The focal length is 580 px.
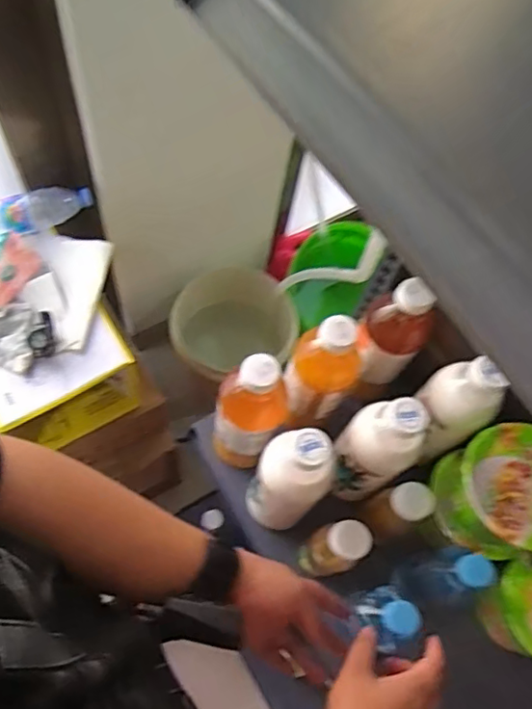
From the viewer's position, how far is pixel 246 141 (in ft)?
4.184

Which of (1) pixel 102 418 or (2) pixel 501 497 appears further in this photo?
(1) pixel 102 418

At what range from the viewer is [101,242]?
107.4 cm

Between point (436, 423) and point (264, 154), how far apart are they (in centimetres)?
81.9

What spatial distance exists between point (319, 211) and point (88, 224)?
90.4 cm

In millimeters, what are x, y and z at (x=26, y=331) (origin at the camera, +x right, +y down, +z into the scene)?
(-415, -41, 969)

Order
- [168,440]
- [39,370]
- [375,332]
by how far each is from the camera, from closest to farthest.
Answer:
1. [375,332]
2. [39,370]
3. [168,440]

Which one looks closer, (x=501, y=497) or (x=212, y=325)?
(x=501, y=497)

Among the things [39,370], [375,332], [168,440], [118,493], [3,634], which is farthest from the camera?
[168,440]

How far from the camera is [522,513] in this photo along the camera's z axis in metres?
0.636

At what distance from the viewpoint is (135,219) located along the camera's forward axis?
1.365 meters

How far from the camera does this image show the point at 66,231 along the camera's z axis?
1.110 metres

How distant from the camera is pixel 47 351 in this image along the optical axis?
3.178 ft

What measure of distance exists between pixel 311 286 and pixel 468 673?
3.934 ft

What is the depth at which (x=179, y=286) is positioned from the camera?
5.097 feet

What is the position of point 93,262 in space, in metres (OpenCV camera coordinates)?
(-0.333, -0.177, 1.087)

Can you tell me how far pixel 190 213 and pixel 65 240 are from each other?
398 mm

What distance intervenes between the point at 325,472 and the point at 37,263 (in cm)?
71.6

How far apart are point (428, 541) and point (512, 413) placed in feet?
0.753

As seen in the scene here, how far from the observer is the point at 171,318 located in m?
1.606

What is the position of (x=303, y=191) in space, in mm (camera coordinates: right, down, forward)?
(104, -494, 1780)

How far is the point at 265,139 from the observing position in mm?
1286

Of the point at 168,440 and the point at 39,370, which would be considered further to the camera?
the point at 168,440
